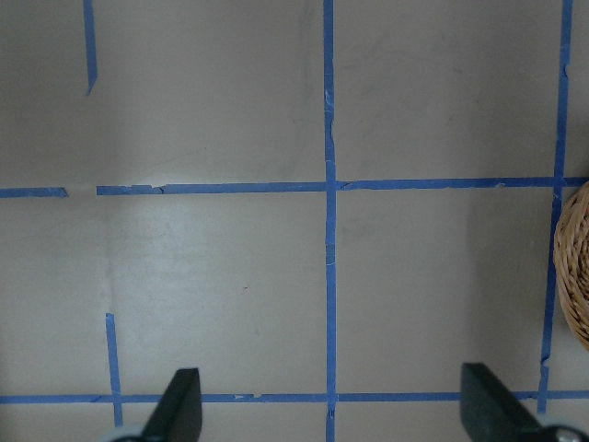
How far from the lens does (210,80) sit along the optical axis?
1.440 ft

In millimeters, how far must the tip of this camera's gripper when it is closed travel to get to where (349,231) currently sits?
305

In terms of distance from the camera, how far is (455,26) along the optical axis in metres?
0.427

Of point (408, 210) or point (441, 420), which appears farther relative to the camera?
point (441, 420)

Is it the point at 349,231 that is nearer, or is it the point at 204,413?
the point at 349,231

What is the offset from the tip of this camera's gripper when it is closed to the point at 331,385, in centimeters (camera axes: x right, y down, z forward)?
(2.8, 12.8, 32.4)

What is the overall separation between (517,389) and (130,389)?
440mm

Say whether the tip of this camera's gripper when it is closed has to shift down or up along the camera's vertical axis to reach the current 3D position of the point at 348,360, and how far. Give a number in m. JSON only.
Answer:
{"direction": "down", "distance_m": 0.098}

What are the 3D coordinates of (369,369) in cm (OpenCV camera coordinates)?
(8.2, 16.7, 48.0)

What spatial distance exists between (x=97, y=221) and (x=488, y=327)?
442 millimetres

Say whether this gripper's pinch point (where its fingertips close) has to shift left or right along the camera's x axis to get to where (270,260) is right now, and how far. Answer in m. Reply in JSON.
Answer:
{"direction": "left", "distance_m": 0.040}

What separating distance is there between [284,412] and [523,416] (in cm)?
42.0

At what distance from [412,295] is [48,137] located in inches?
16.69

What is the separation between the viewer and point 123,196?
45.8 cm

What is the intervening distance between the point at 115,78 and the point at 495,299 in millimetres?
466

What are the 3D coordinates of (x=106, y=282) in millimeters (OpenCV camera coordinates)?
(-209, 67, 472)

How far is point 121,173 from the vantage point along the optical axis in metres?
0.454

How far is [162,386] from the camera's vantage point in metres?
0.488

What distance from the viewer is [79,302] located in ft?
1.560

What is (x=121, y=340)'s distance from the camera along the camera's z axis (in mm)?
481

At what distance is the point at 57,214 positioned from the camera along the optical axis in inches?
18.19

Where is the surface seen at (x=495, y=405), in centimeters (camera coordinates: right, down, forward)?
(5.6, 5.2, 11.9)

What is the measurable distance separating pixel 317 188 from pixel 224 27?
0.188 m

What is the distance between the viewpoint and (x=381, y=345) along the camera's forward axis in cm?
47.6
